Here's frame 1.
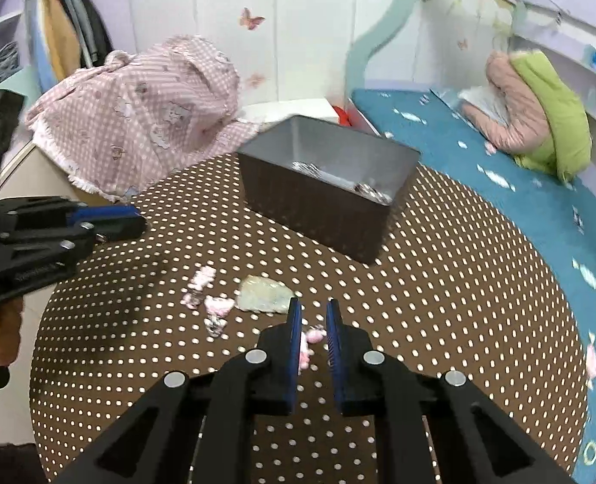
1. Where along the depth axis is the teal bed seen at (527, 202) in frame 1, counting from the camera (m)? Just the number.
0.669
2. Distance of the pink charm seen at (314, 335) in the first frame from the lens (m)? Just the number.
0.178
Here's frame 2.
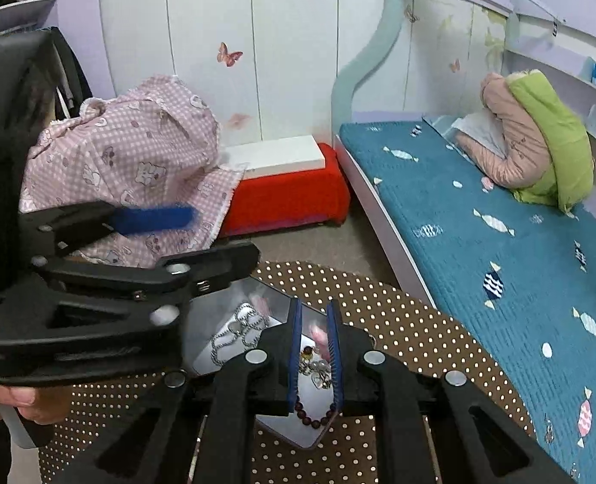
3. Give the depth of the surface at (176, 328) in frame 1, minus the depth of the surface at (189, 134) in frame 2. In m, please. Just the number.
-0.738
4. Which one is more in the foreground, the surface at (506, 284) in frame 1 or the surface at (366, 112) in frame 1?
surface at (506, 284) in frame 1
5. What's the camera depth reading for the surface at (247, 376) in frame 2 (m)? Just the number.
0.065
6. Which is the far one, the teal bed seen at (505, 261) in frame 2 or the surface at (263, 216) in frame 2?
surface at (263, 216) in frame 2
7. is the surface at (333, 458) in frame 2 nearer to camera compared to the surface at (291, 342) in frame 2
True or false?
false
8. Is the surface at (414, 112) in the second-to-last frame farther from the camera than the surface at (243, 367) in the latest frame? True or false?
true
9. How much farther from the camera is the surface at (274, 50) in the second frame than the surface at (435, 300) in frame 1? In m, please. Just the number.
0.819
